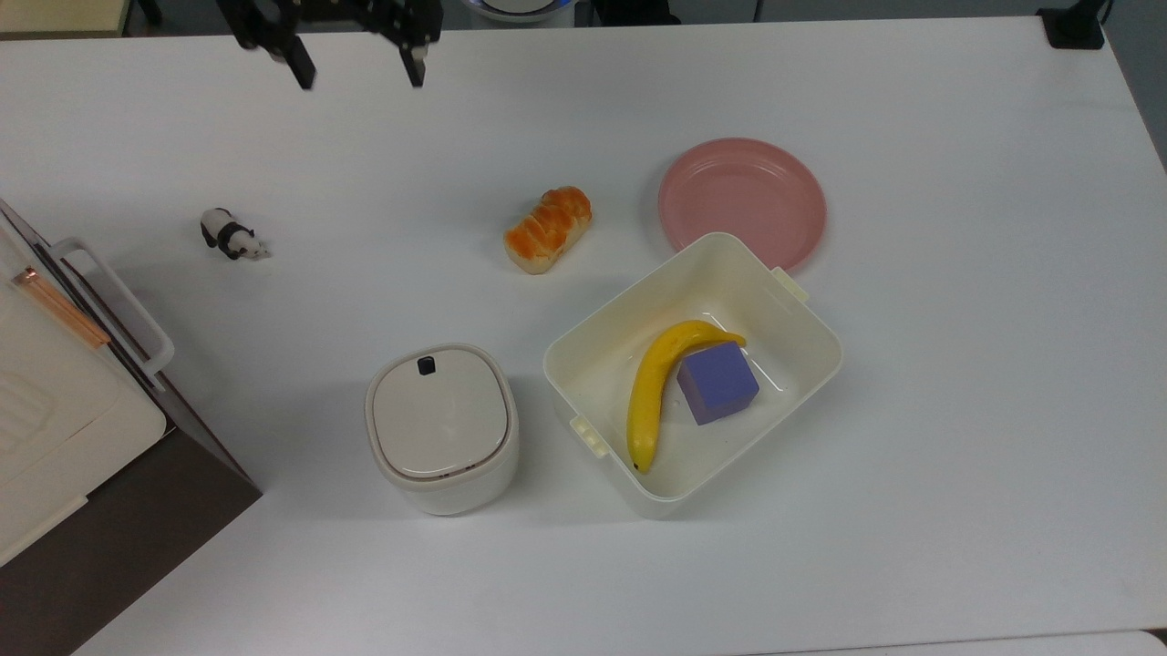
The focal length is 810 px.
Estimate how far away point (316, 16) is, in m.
0.55
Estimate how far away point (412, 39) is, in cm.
57.1
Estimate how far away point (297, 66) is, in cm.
59.6
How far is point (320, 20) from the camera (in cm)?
55.6
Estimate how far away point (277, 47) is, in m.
0.58
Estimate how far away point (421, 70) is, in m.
0.60
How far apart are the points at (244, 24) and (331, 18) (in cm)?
6.2
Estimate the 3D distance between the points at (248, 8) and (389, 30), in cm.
9.9
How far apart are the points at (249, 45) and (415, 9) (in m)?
0.13
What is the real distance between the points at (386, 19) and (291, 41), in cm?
8.3
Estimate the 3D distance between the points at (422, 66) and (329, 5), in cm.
8.1
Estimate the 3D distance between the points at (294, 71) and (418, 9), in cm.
12.2
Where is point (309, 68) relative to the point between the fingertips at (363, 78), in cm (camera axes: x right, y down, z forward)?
-3.9, -0.6, -0.5
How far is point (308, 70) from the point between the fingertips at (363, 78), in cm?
4.1
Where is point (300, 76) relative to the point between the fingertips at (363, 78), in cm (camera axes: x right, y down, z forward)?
-4.3, 0.3, -1.4
